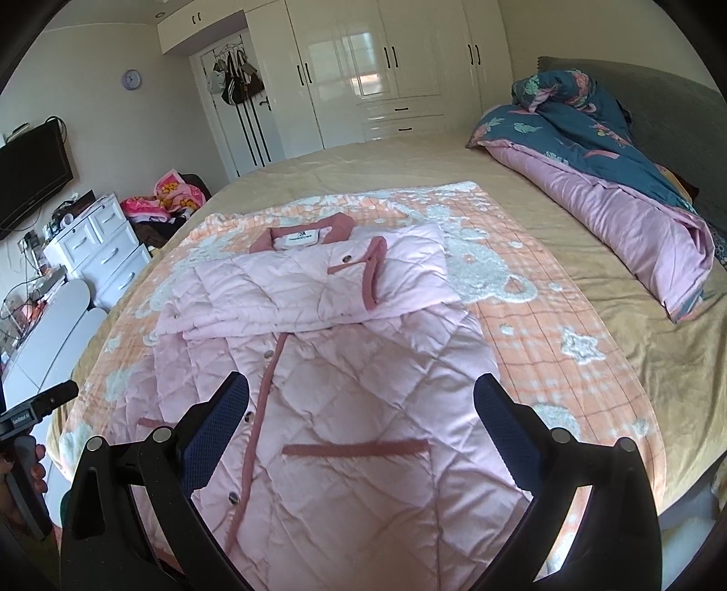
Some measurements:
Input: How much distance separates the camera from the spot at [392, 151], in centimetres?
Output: 124.1
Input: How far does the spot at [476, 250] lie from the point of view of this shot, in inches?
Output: 18.9
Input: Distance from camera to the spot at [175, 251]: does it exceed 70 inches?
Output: No.
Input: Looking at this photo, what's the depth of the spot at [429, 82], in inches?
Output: 75.8
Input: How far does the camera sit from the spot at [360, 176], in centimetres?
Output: 96.9
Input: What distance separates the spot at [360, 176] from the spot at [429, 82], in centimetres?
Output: 190.1
